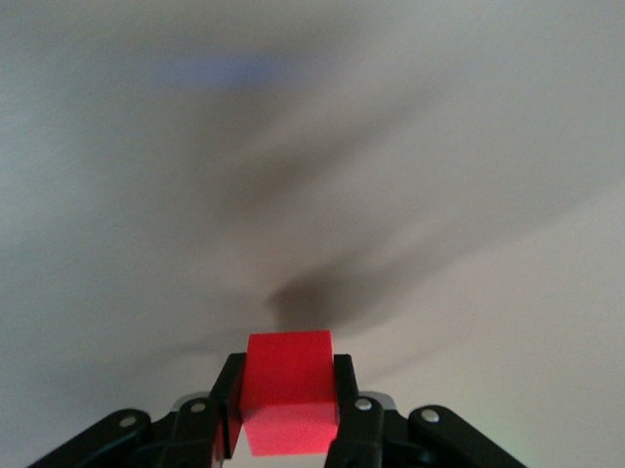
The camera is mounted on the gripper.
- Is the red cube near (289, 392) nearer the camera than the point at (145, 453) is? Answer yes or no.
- No
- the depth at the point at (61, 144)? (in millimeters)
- 118 mm, roughly.
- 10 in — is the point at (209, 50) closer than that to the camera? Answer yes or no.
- Yes
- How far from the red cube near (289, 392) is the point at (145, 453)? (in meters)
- Best guess: 0.047 m.
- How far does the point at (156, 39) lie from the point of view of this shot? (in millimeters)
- It's roughly 105 mm from the lens.
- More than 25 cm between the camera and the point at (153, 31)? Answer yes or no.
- No
